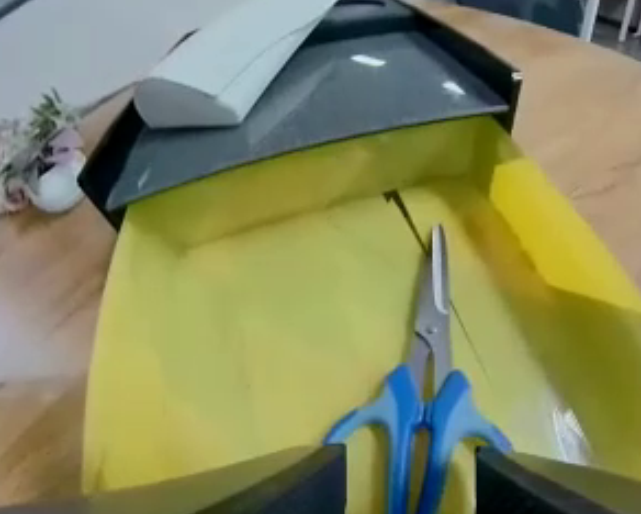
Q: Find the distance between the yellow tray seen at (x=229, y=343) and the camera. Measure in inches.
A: Close to 6.1 inches.
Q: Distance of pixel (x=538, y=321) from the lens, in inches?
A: It's about 4.8 inches away.
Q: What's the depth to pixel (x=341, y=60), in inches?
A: Close to 8.0 inches.
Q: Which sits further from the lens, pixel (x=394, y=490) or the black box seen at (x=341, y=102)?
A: The black box seen at (x=341, y=102), it's more distant.
